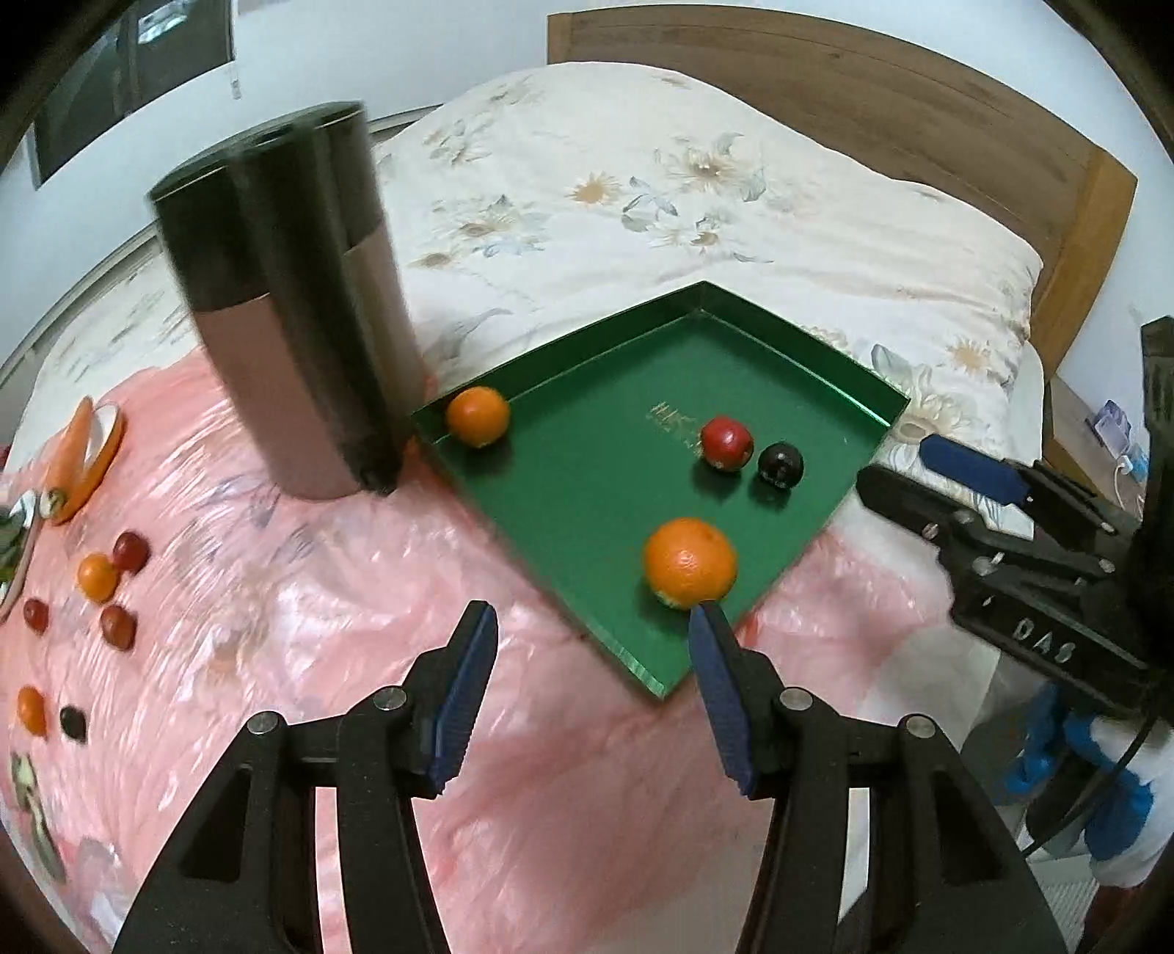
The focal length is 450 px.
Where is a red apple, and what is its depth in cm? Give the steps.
Position in the image: (727, 445)
Endpoints: (705, 424), (745, 463)
Apparent size = sqrt((745 - 705)^2 + (463 - 424)^2) = 56 px
True size ≈ 3.3 cm
Distance = focal length * true size / apparent size = 450 * 3.3 / 56 = 26.5 cm
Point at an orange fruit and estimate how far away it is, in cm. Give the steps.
Position in the image: (690, 561)
Endpoints: (645, 575), (732, 548)
Apparent size = sqrt((732 - 645)^2 + (575 - 548)^2) = 91 px
True size ≈ 4.2 cm
Distance = focal length * true size / apparent size = 450 * 4.2 / 91 = 20.8 cm
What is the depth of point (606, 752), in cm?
16.5
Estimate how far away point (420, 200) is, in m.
0.584
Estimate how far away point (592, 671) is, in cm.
19.1
